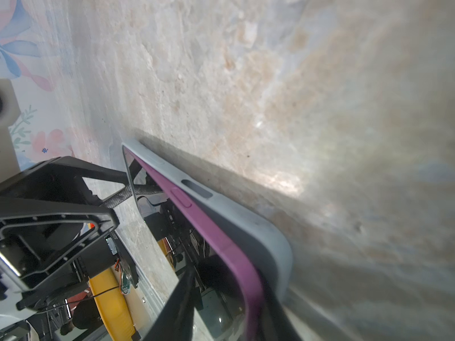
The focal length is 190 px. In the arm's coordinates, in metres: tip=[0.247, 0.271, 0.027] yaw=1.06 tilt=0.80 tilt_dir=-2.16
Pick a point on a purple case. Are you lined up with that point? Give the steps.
Purple case: at (254, 289)
Going straight down, the gripper lands at: (241, 260)
Gap right in the picture: about 0.024 m
Gap up in the picture: about 0.023 m (as if seen from straight overhead; perspective puts the point's pixel below the landing spot)
Picture right, in the arm's axes = (cos(yaw), sin(yaw)) = (cos(1.06), sin(1.06)) = (0.489, 0.872)
Picture up, in the arm's axes = (-sin(yaw), cos(yaw)) = (-0.872, 0.489)
Move = gap right * picture right + gap up * picture up = 0.024 * (0.489, 0.872) + 0.023 * (-0.872, 0.489) = (-0.008, 0.032) m
Target = tip + move = (0.247, 0.271) + (-0.008, 0.032) = (0.239, 0.303) m
Length of the move = sqrt((-0.008)^2 + 0.032^2) = 0.033 m
Lined up (within 0.02 m)? 0.033 >= 0.02, so no
